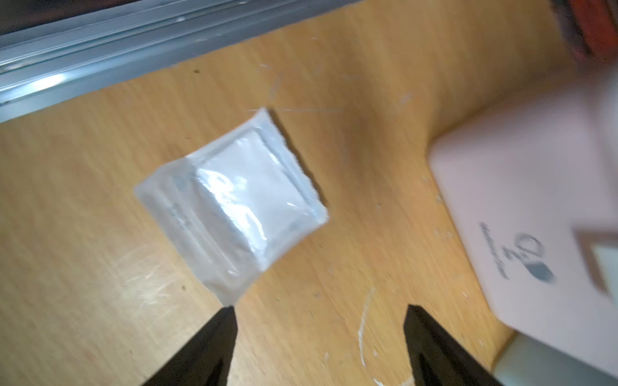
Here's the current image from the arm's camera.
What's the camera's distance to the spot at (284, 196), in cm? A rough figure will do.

18 cm

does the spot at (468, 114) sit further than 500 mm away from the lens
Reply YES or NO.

NO

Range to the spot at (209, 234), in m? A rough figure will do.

0.16 m

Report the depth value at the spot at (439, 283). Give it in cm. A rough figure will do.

22 cm

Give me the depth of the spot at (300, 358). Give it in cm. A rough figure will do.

18 cm

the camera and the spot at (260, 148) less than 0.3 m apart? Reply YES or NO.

YES

